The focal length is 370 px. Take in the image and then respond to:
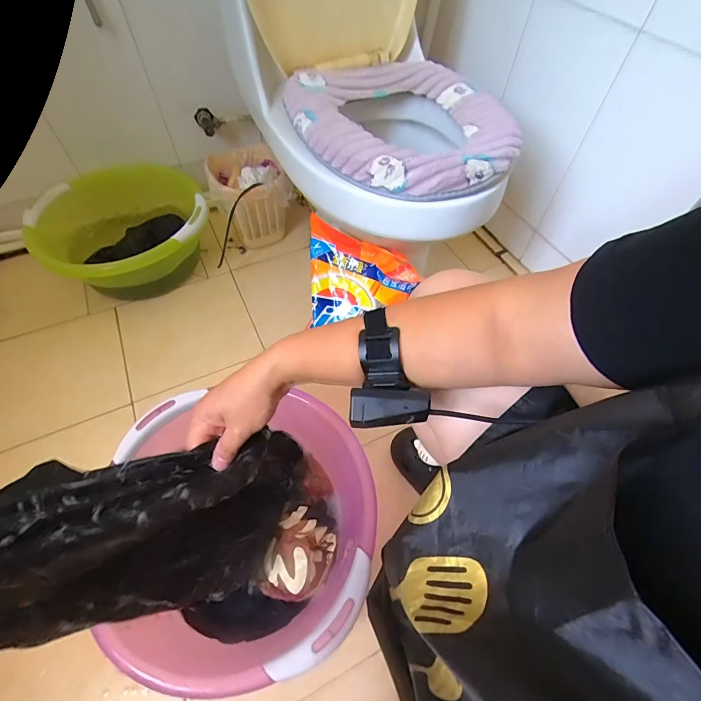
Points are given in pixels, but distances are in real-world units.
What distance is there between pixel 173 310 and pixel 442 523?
35.85 inches

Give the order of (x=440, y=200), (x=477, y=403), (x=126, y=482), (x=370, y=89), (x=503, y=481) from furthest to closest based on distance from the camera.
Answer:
(x=370, y=89)
(x=440, y=200)
(x=477, y=403)
(x=126, y=482)
(x=503, y=481)

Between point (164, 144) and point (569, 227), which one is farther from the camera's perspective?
point (164, 144)

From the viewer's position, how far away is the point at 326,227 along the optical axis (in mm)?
747

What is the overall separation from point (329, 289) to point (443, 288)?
41.4 centimetres

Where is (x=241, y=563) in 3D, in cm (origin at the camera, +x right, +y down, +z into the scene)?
(-14.2, 27.8, 48.9)

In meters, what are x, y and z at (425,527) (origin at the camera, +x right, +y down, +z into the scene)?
(0.054, 0.128, 0.271)

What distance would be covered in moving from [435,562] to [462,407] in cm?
16.5

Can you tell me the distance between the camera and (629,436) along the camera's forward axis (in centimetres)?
18.2

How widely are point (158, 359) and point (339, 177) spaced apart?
608mm

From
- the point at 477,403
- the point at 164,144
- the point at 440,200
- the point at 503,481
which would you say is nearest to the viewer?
the point at 503,481

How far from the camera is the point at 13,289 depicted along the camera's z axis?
99.2cm

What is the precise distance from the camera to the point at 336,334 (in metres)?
0.342

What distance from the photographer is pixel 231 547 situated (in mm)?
488

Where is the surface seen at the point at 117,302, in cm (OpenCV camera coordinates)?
(-60.9, -12.6, 97.9)

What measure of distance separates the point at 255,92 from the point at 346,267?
0.392 m

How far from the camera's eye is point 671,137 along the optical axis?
0.730 metres

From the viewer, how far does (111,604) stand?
33.7 cm

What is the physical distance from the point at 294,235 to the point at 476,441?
3.214ft

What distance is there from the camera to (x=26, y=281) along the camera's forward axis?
3.290ft

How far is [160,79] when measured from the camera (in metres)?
0.965

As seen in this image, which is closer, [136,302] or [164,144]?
[136,302]

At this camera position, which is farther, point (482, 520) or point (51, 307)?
point (51, 307)
